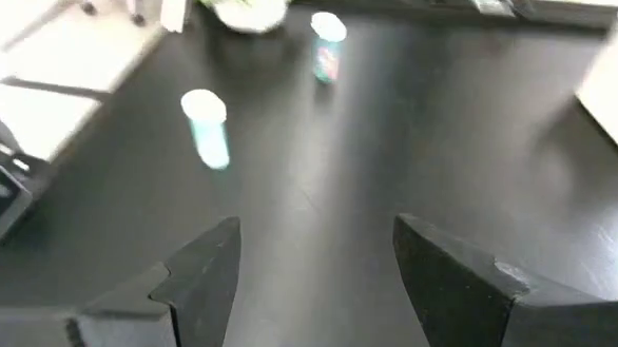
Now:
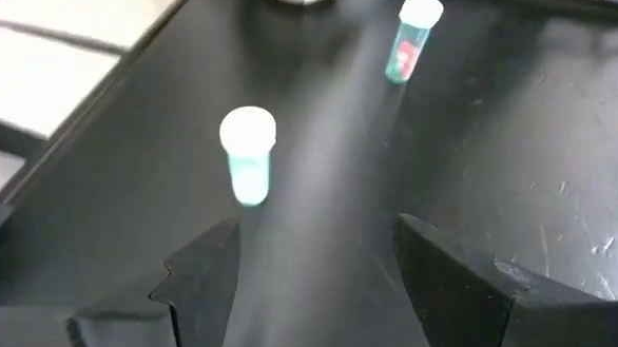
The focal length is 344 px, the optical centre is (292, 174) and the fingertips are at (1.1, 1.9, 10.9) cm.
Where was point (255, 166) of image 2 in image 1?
[212, 130]
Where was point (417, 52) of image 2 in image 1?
[334, 57]
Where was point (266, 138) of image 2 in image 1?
[218, 111]
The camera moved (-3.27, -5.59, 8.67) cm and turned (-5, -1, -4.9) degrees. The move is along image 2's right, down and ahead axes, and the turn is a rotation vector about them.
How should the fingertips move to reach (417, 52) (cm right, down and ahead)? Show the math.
Same point in image 1: (334, 57)
Lens distortion: small
Corrected for the turn = (334, 57) rotated by (5, 1, 4.9) degrees = (353, 27)
Disparity in x = 353 - 417 = -64 px
Pixels from centre = 353 - 292 = 61 px
Depth = (focal length · move right - pixels from centre · move ahead) / disparity = (344 · (-3.27) - 61 · 8.67) / (-64) = (-1124.88 - 528.87) / (-64) = -1653.75 / (-64) = 25.8 cm
Right of the camera ≈ 9.4 cm
Down from the camera ≈ -9.3 cm
From the fingertips = (right, down, depth) - fingertips = (9.4, -9.3, 25.8) - (1.1, 1.9, 10.9) = (8.3, -11.2, 14.9) cm
Between the fingers? no
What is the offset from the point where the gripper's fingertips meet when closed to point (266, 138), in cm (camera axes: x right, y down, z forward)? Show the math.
Same point in image 1: (218, 111)
Lens distortion: small
Corrected for the turn = (218, 111) rotated by (5, 1, 4.9) degrees = (230, 74)
Disparity in y = 74 - 138 = -64 px
Pixels from centre = 74 - 174 = -100 px
Depth = (focal length · move down - pixels from centre · move ahead) / disparity = (344 · (-5.59) - (-100) · 8.67) / (-64) = (-1922.96 - (-867)) / (-64) = -1055.96 / (-64) = 16.5 cm
Right of the camera = (x - centre x) · depth / focal length = (266 - 292) · 16.5 / 344 = -1.2 cm
Down from the camera = (y - centre y) · depth / focal length = (138 - 174) · 16.5 / 344 = -1.7 cm
From the fingertips = (right, down, depth) - fingertips = (-1.2, -1.7, 16.5) - (1.1, 1.9, 10.9) = (-2.3, -3.6, 5.6) cm
Between the fingers? no
